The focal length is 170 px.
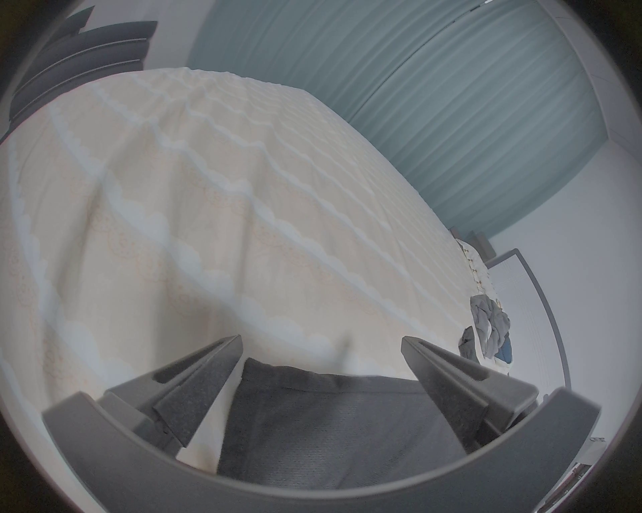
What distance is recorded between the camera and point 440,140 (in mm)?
923

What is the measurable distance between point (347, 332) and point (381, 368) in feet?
0.170

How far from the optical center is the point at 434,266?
396 millimetres

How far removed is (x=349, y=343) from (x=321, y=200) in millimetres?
163

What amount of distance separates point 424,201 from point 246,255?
1.111 metres

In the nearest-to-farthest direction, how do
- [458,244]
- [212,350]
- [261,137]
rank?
1. [212,350]
2. [261,137]
3. [458,244]

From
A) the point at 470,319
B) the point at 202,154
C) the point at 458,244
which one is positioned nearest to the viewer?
the point at 202,154

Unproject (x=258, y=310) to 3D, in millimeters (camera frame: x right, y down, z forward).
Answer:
(-39, 34, 103)

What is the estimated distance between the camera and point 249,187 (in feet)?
0.485

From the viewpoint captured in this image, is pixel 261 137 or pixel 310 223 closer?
pixel 310 223

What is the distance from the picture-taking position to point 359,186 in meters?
0.323

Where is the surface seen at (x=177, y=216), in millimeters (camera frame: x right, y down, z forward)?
(-97, -27, 96)

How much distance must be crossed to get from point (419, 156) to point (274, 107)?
3.868 ft

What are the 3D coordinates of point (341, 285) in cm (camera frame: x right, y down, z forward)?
(2.0, 2.6, 15.9)

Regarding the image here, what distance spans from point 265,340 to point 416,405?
0.173 meters

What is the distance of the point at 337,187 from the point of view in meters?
0.257

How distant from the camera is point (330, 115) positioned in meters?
0.676

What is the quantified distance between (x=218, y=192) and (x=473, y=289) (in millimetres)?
1078

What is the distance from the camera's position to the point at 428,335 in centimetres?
21.6

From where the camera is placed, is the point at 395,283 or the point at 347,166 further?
the point at 347,166

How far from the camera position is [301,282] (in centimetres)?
13.5

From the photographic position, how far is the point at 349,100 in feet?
2.951

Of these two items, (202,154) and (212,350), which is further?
(202,154)
